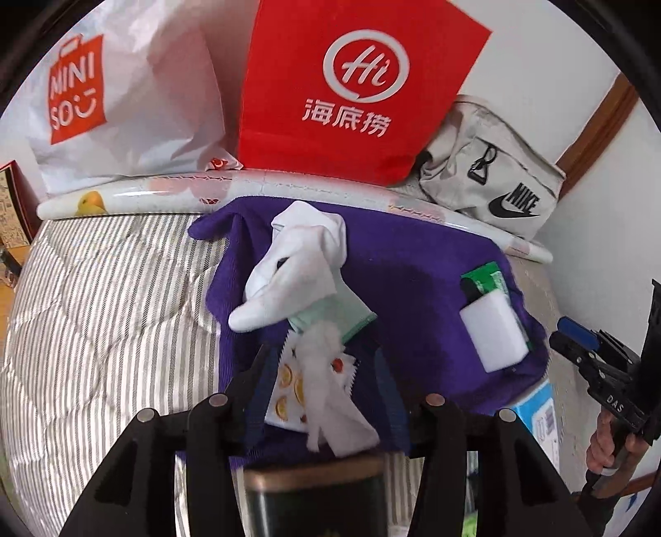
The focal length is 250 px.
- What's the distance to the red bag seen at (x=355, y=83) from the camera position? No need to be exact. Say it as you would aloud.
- Nineteen centimetres
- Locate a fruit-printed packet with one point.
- (x=289, y=384)
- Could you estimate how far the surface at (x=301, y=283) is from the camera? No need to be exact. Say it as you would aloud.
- Fifteen centimetres
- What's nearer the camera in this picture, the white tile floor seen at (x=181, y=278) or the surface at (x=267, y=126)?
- No white tile floor visible
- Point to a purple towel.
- (x=413, y=264)
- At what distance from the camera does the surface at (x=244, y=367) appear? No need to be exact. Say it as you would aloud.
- Fifteen centimetres
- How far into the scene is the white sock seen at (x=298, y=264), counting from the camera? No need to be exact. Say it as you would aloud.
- Fifteen centimetres
